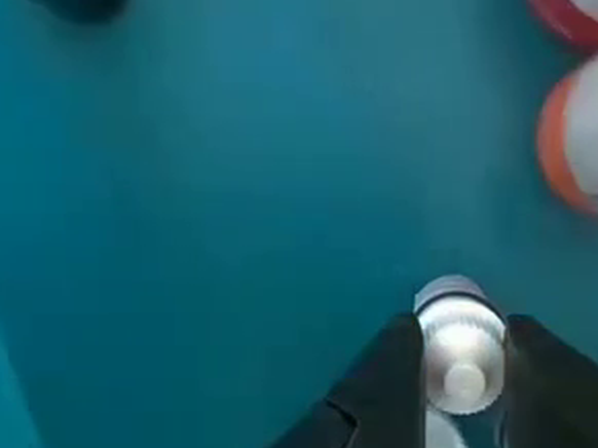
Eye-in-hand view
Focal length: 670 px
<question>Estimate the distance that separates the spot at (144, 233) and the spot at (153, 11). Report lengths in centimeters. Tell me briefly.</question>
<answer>Somewhere around 4.7 cm.</answer>
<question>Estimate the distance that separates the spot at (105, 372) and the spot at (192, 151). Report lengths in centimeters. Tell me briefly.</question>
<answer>Somewhere around 5.2 cm.</answer>
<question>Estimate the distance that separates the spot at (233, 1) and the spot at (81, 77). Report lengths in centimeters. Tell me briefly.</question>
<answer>Somewhere around 3.6 cm.</answer>
